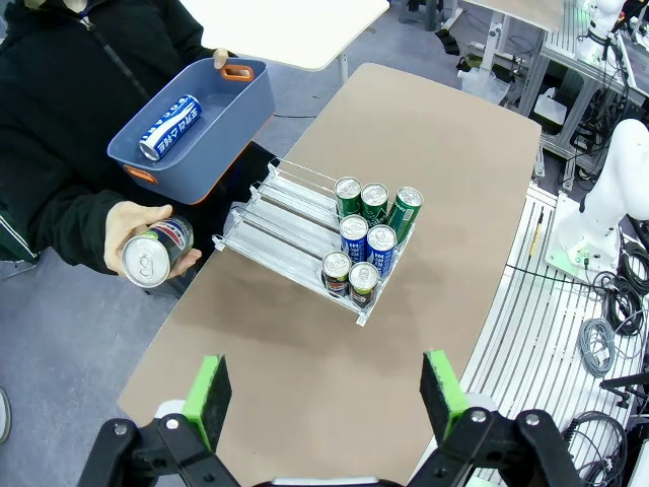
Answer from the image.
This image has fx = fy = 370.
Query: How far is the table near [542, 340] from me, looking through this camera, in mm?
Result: Roughly 776 millimeters.
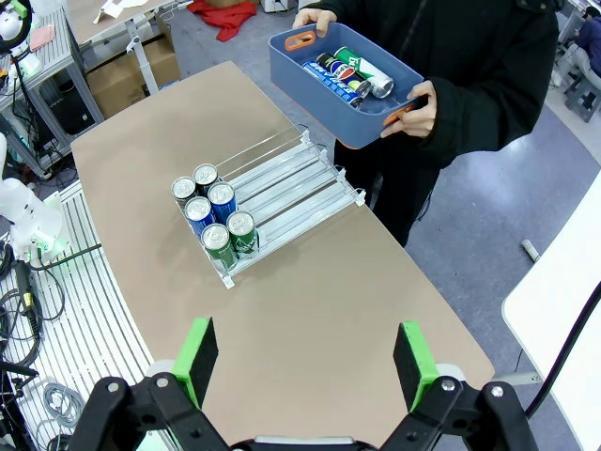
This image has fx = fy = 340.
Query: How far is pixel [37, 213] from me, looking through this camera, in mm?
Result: Roughly 764 millimeters.
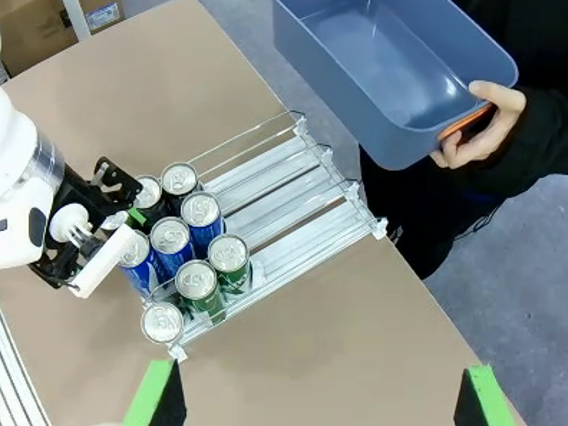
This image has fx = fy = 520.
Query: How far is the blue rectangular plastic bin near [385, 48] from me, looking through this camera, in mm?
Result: Roughly 654 millimeters.
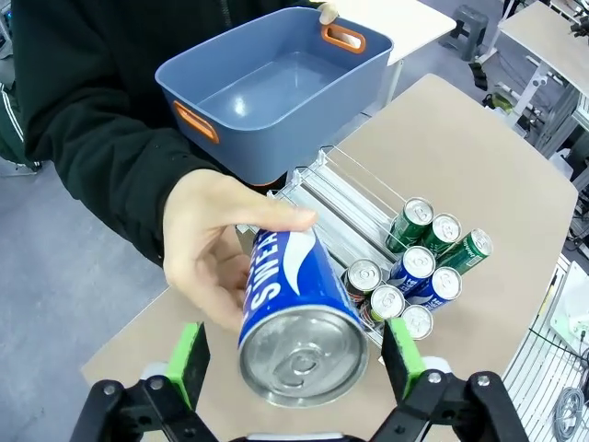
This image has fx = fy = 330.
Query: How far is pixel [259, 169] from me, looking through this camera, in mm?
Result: Roughly 370 millimeters.
